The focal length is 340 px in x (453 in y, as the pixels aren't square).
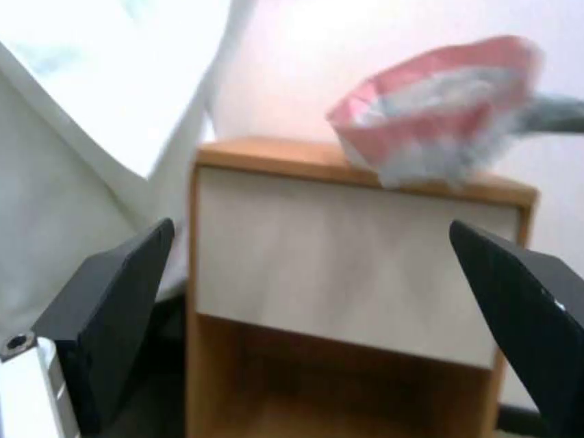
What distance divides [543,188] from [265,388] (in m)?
0.619

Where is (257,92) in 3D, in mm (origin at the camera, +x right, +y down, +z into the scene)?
(-73, -200, 701)

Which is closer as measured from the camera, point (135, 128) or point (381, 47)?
point (135, 128)

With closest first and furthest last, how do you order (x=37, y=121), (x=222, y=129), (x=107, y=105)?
(x=107, y=105) < (x=37, y=121) < (x=222, y=129)

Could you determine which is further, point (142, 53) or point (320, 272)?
point (320, 272)

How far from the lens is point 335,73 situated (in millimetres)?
676

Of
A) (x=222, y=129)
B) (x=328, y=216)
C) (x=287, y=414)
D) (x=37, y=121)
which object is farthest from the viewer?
(x=222, y=129)

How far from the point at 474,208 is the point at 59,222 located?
382 millimetres

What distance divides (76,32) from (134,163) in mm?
52

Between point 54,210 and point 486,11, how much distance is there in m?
0.719

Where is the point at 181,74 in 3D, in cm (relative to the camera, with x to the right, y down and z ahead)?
(-5.5, -5.4, 16.3)

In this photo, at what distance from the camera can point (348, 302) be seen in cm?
40.3

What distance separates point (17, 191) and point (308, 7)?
0.594 m

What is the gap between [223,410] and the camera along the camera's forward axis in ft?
1.995

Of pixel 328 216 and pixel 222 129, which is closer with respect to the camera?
pixel 328 216

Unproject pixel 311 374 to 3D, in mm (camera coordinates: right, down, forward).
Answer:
(42, 253, 724)

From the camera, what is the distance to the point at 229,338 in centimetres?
60.7

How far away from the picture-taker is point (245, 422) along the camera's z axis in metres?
0.591

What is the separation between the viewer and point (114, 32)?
0.157 m

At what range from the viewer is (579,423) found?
75 millimetres

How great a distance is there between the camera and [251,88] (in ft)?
2.301

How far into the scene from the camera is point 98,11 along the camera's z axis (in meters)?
0.154

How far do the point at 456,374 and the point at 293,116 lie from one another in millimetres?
457
